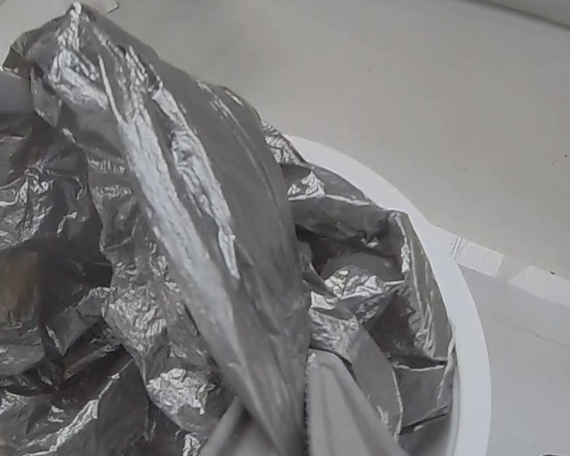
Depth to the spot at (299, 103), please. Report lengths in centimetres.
The camera is 48.9 centimetres from the spot at (299, 103).
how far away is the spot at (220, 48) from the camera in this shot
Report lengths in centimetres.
56.0 centimetres from the camera.
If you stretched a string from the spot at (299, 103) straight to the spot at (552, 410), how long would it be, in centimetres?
Approximately 45.7 centimetres.
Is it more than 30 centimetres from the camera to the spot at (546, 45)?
Yes
